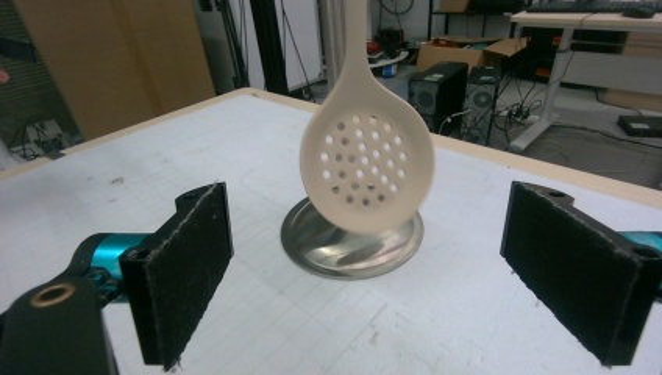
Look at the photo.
If I'm looking through this camera, how far away is point <359, 357>?
=> 23.8 cm.
Of point <629, 246> and point <42, 130>, which has the smaller depth?
=> Point <629, 246>.
What's the depth of point <121, 19> in this frame?
=> 162.5 cm.
